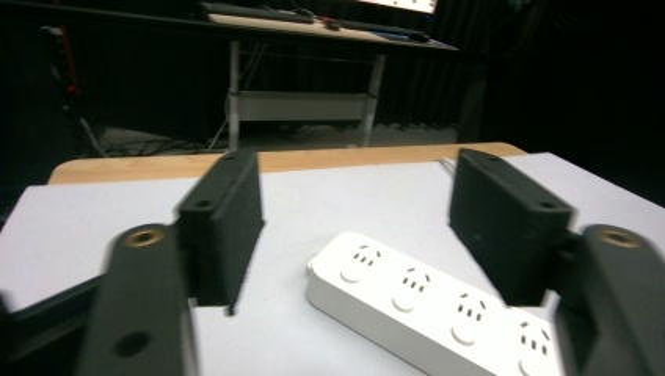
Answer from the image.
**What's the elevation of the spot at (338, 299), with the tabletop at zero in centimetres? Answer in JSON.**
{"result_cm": 2.0}

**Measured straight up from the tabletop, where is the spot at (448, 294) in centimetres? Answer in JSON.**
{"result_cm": 2.8}

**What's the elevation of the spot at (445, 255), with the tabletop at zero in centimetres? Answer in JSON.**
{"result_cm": 0.0}

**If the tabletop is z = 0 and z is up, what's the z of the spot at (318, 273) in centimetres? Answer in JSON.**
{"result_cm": 3.0}

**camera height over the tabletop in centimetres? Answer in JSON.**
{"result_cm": 20.8}

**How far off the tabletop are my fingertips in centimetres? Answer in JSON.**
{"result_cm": 15.4}

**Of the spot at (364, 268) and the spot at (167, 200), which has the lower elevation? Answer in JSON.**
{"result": "spot at (167, 200)"}

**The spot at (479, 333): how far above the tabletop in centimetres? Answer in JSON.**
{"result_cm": 2.8}

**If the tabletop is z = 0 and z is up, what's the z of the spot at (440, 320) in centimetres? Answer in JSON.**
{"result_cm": 2.8}

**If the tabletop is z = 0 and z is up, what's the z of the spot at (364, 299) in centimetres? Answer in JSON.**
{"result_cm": 2.9}

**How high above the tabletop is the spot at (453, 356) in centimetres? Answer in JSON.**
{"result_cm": 2.4}

